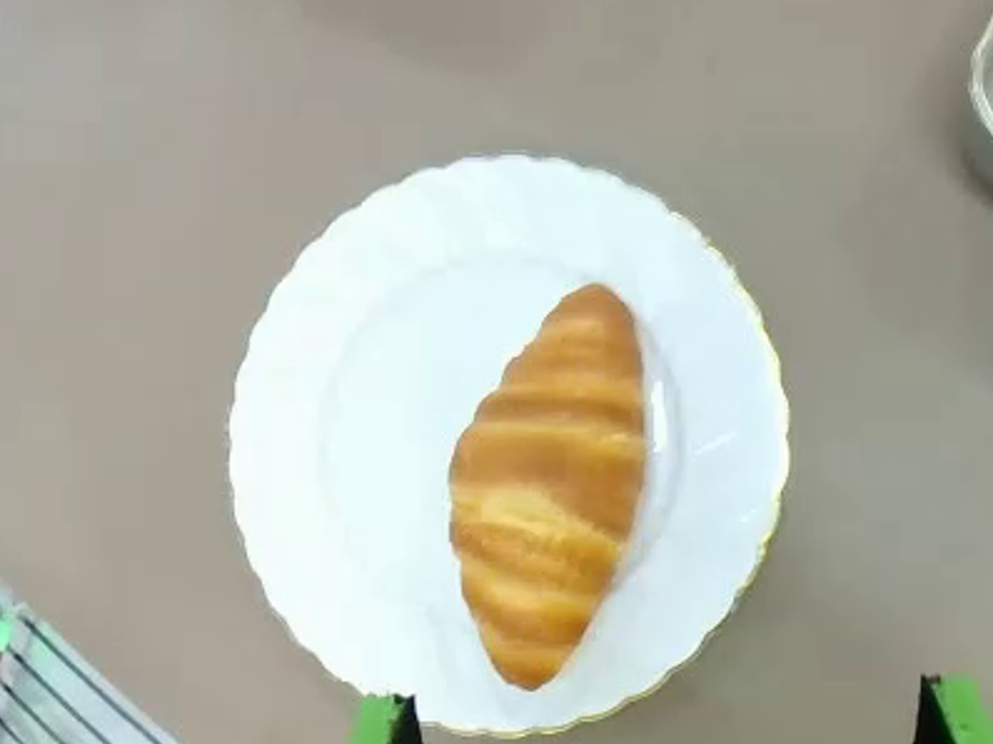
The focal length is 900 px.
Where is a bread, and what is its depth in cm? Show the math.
Position in the image: (547, 483)
Opposite edges: (548, 315), (548, 680)
Span in the image = 680 - 315 = 365 px
Actual span ≈ 13.2 cm
Distance from the camera = focal length * actual span / span in the image = 900 * 13.2 / 365 = 32.5 cm
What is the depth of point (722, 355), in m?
0.329
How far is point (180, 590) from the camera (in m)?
0.371
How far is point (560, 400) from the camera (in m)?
0.308
